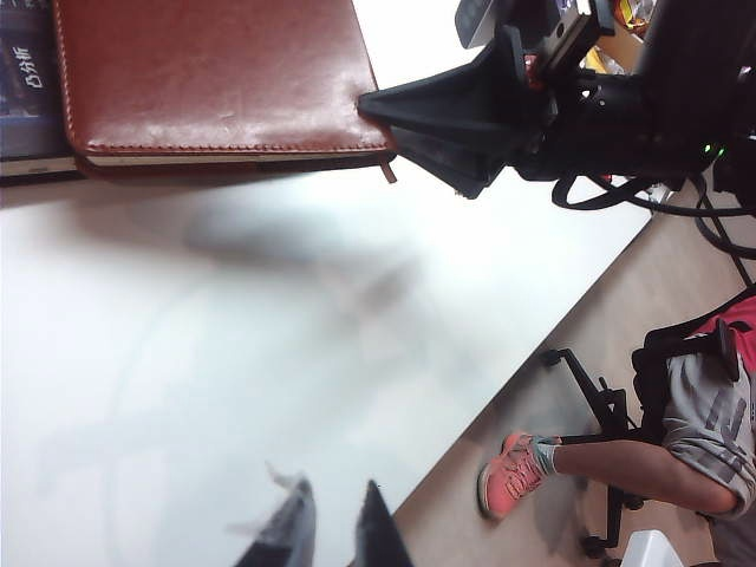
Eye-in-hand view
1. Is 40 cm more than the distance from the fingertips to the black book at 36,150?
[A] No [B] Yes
[B]
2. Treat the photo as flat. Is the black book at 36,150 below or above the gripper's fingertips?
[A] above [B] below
[A]
